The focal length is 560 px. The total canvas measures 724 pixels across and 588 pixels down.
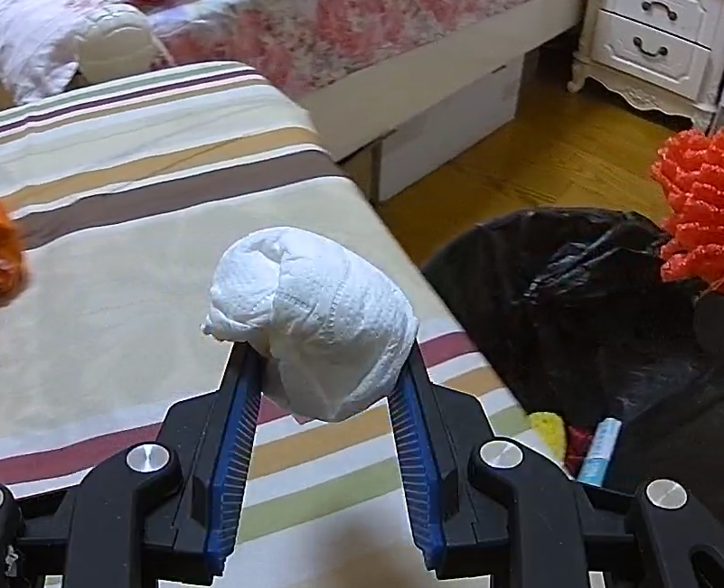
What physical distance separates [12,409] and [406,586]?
158mm

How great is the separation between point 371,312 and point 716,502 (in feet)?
0.927

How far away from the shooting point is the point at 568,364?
1.326 ft

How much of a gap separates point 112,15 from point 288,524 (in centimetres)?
54.2

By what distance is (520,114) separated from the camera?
5.377 feet

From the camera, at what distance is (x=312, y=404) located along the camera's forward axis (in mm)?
113

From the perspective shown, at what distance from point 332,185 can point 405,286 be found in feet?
0.271

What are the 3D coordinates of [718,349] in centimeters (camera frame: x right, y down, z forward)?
(10.7, 2.0, 14.2)

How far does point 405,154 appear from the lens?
49.46 inches

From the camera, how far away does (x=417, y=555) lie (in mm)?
163

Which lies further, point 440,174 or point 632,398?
point 440,174

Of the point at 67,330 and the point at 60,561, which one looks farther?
the point at 67,330

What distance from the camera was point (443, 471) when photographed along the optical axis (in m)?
0.083

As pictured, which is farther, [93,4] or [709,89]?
[709,89]

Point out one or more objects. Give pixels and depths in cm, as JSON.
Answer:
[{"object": "striped cloth-covered worktop", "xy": [98, 186], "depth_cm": 28.7}, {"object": "white nightstand", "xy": [659, 27], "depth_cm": 142.9}, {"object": "crumpled white paper towel wad", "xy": [314, 321], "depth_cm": 10.6}]

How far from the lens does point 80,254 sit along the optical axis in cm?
24.7

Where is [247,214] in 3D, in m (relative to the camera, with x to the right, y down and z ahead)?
(-0.058, -0.040, 0.275)

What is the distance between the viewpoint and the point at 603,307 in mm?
397
